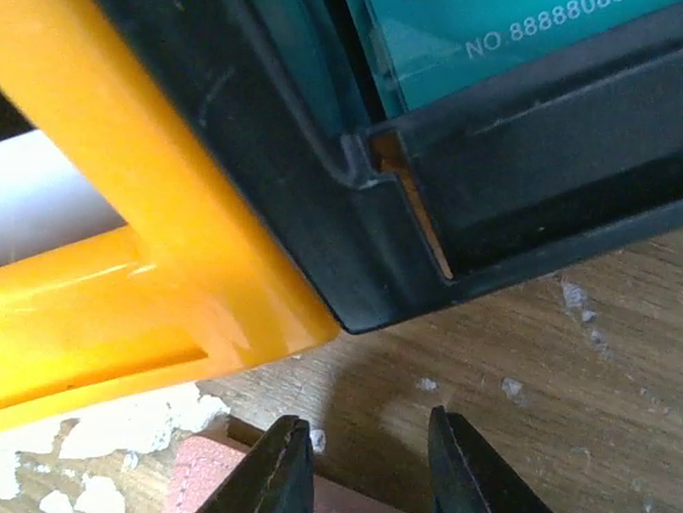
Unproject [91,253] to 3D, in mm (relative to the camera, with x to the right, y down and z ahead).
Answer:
(-29, 0, 63)

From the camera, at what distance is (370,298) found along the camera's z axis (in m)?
0.06

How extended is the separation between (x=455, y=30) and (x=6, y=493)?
0.447 ft

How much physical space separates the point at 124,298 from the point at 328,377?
48 millimetres

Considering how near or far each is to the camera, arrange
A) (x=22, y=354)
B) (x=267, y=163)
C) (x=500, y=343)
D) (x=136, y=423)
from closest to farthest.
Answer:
(x=267, y=163) → (x=22, y=354) → (x=500, y=343) → (x=136, y=423)

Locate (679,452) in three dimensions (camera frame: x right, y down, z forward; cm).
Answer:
(5.7, 3.3, 8.6)

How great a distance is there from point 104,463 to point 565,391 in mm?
96

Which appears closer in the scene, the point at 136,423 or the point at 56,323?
the point at 56,323

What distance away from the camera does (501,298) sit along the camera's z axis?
0.308 feet

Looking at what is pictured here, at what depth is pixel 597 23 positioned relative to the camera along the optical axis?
0.08 metres

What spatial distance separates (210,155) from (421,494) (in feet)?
0.25

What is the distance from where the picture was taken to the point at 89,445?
0.12 metres

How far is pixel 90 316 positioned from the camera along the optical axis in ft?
0.22

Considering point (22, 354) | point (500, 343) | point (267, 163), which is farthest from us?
point (500, 343)

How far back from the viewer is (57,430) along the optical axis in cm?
12.0

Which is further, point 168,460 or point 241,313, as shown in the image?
point 168,460

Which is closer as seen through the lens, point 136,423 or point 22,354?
point 22,354

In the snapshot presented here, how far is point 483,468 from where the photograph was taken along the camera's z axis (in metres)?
0.07

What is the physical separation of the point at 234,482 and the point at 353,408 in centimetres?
3.6

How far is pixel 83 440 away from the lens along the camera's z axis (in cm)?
11.8

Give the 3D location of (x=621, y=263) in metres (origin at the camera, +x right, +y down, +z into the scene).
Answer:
(0.048, 0.001, 0.089)

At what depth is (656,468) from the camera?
8.7 cm

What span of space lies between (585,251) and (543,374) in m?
0.04
